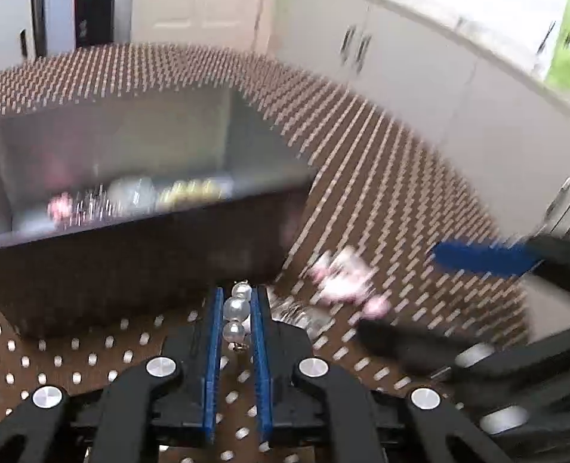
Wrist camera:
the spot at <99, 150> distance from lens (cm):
18
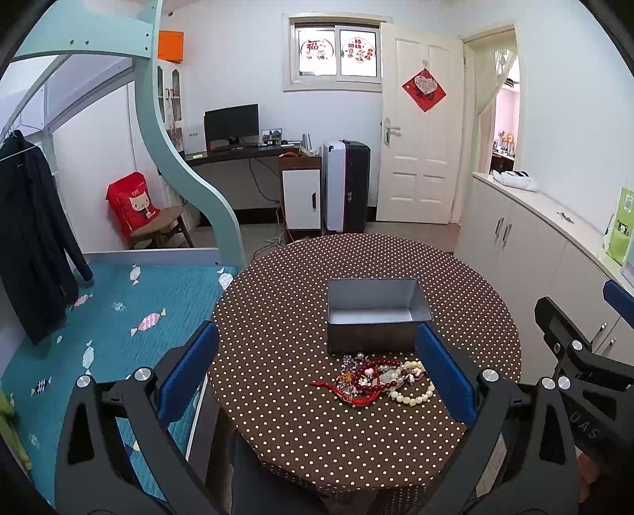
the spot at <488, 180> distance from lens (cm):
103
